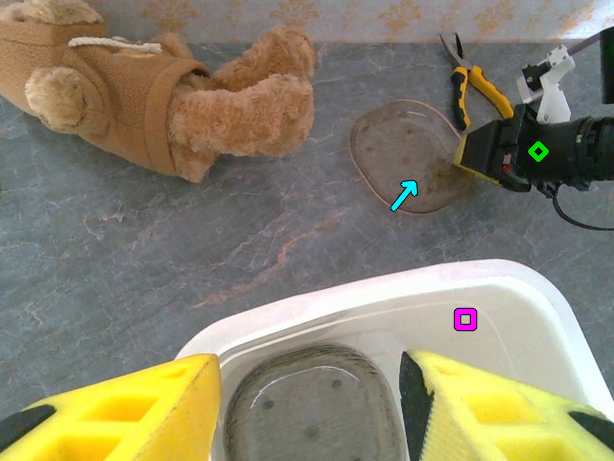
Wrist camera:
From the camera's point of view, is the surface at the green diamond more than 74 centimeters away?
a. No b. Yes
a.
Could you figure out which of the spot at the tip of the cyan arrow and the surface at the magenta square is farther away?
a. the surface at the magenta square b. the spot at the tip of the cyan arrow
b.
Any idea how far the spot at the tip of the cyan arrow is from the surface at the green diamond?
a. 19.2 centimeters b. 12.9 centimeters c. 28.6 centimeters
b.
